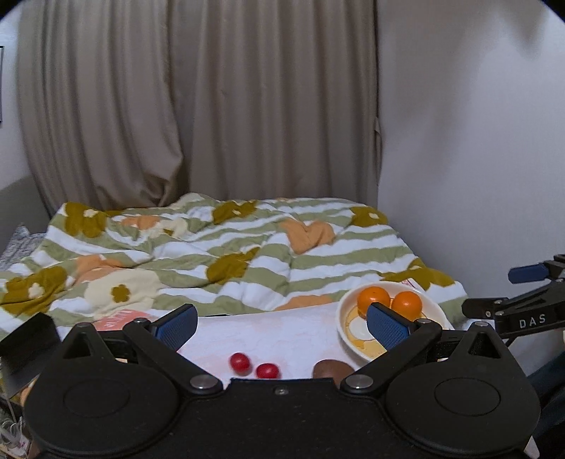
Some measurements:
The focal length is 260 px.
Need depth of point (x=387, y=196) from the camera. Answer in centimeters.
135.8 cm

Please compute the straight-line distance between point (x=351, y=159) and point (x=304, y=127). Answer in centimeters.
34.9 cm

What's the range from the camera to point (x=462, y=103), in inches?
26.8 in

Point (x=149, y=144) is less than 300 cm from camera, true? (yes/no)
yes

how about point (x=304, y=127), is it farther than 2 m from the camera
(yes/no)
no

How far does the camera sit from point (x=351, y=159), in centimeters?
147.3 cm

